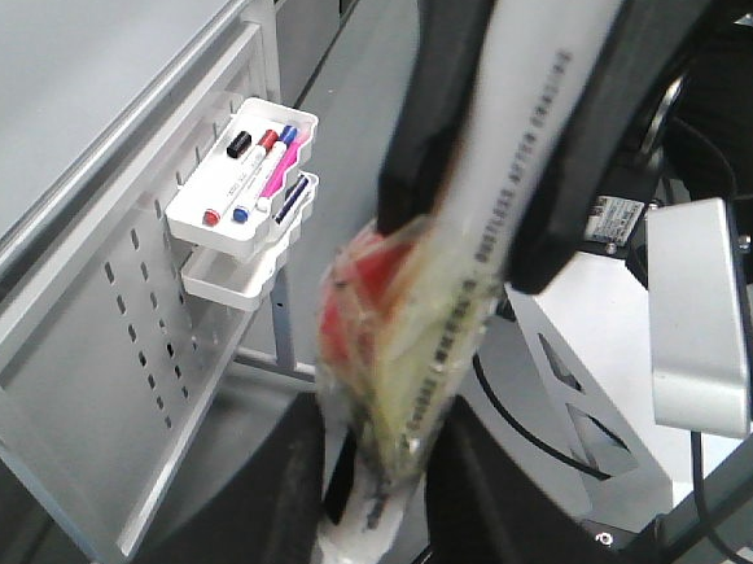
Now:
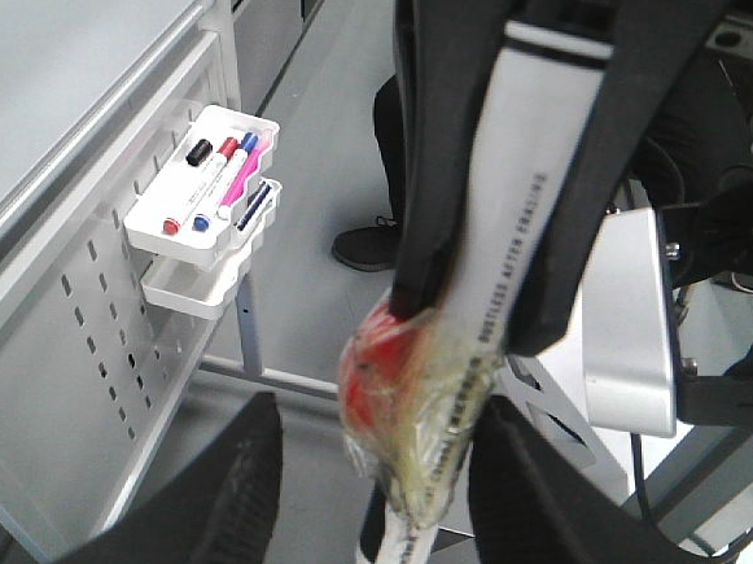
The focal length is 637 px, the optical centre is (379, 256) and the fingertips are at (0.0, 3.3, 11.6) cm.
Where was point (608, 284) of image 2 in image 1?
[676, 276]
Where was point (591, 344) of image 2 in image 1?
[659, 338]
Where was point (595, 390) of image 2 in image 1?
[663, 387]
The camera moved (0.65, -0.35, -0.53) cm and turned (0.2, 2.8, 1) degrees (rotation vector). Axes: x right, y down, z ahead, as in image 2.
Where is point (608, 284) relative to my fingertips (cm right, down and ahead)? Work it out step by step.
Match in image 1: (676, 276)
Lens distortion: small
Corrected for the turn = (676, 276) rotated by (-0.2, -2.8, -1) degrees = (639, 273)
Shift in x = 639 - 608 = 31 px
Pixels from centre = 639 - 379 = 260 px
Depth = (focal length * move right - pixels from centre * move ahead) / shift = (637 * 0.65 - 260 * (-0.53)) / 31 = (414.05 - (-137.8)) / 31 = 551.85 / 31 = 17.8 cm
Right of the camera = (x - centre x) * depth / focal length = (608 - 379) * 17.8 / 637 = 6.4 cm
Down from the camera = (y - centre y) * depth / focal length = (284 - 256) * 17.8 / 637 = 0.8 cm
From the fingertips = (right, down, depth) - fingertips = (6.4, 0.8, 17.8) - (0.0, 3.3, 11.6) = (6.4, -2.5, 6.2) cm
Between the fingers? no
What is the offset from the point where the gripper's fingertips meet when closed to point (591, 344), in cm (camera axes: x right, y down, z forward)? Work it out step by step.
Match in image 1: (659, 338)
Lens distortion: small
Corrected for the turn = (659, 338) rotated by (-0.2, -2.8, -1) degrees = (624, 334)
Shift in x = 624 - 591 = 33 px
Pixels from centre = 624 - 379 = 245 px
Depth = (focal length * move right - pixels from centre * move ahead) / shift = (637 * 0.65 - 245 * (-0.53)) / 33 = (414.05 - (-129.85)) / 33 = 543.9 / 33 = 16.5 cm
Right of the camera = (x - centre x) * depth / focal length = (591 - 379) * 16.5 / 637 = 5.5 cm
Down from the camera = (y - centre y) * depth / focal length = (344 - 256) * 16.5 / 637 = 2.3 cm
From the fingertips = (right, down, depth) - fingertips = (5.5, 2.3, 16.5) - (0.0, 3.3, 11.6) = (5.5, -1.0, 4.9) cm
Between the fingers? no
